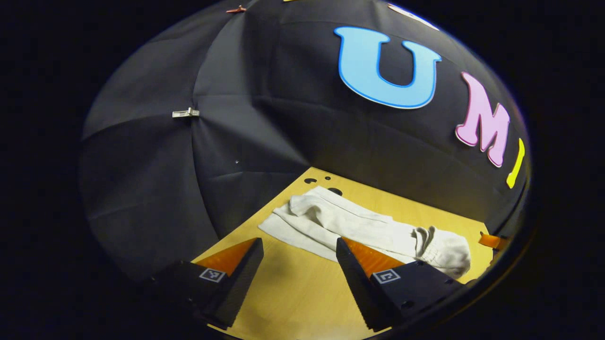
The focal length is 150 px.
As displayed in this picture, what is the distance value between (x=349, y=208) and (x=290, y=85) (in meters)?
0.469

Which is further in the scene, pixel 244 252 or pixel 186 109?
pixel 186 109

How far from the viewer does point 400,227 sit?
1.058ft

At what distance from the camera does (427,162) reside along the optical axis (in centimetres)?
37.4

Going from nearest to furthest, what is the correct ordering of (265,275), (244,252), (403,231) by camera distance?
(244,252)
(265,275)
(403,231)

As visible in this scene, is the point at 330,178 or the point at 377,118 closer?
the point at 377,118

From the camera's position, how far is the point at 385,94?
1.019 feet

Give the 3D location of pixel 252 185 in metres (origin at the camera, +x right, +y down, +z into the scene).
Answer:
(-0.206, 0.063, 0.613)

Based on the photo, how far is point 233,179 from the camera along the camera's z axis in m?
0.572

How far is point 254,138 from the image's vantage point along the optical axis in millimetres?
538

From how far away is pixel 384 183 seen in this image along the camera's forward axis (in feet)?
1.705

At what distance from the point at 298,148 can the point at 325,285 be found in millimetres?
526

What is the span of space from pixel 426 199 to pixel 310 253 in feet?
1.730

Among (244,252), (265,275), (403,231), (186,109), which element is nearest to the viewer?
(244,252)

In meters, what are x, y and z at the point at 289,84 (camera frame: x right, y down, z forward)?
(-0.039, -0.325, 0.413)

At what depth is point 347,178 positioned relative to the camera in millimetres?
599

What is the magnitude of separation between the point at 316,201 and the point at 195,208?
509 mm

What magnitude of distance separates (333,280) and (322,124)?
488 mm

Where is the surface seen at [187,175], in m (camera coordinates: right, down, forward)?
(-0.426, 0.012, 0.452)

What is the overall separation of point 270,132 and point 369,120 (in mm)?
355

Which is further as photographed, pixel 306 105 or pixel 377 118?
pixel 306 105

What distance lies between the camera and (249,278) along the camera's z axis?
8.8 centimetres

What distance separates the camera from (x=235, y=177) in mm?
575
